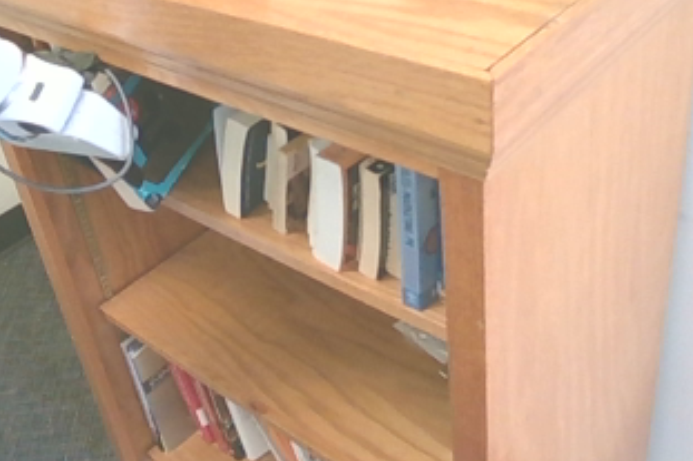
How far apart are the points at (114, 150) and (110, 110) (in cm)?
4.0
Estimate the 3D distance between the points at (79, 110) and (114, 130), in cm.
4.0
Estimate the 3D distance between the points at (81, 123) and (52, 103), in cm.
3.3
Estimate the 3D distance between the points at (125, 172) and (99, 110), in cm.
14.7
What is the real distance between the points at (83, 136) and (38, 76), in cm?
7.4
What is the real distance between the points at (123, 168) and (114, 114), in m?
0.129
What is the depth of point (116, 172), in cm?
97.2
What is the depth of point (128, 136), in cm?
87.7
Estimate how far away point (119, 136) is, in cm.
86.9
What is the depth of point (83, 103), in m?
0.850
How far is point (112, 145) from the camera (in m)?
0.864
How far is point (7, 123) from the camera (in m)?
0.843
